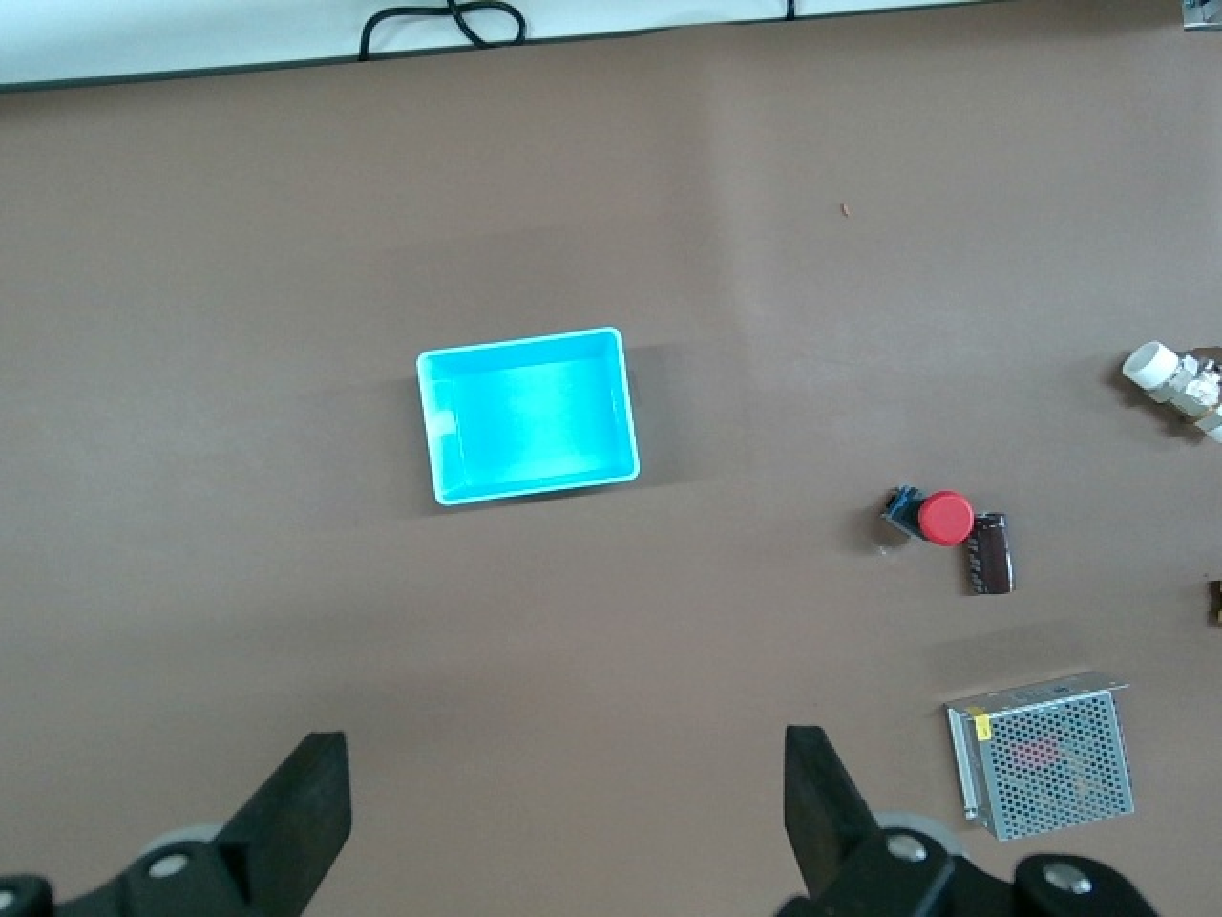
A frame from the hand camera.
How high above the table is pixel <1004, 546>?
2.1 cm
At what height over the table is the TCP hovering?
42.2 cm
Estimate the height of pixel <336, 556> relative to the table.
0.0 cm
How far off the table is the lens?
58.6 cm
